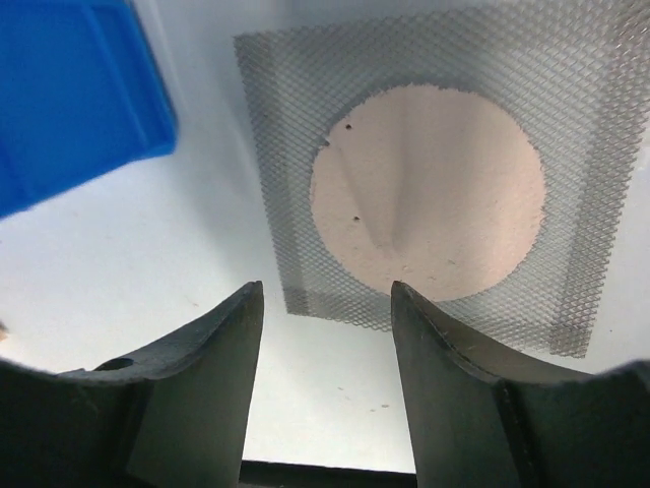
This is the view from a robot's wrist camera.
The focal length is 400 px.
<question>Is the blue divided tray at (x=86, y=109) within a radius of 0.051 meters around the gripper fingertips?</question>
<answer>No.</answer>
